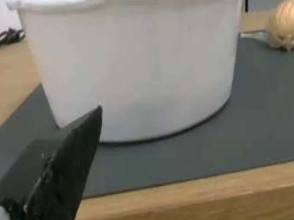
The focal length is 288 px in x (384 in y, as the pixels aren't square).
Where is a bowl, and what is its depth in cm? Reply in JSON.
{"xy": [137, 53], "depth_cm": 20.8}
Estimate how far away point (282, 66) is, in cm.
36.9
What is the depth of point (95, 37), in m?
0.202
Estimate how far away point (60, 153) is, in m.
0.097
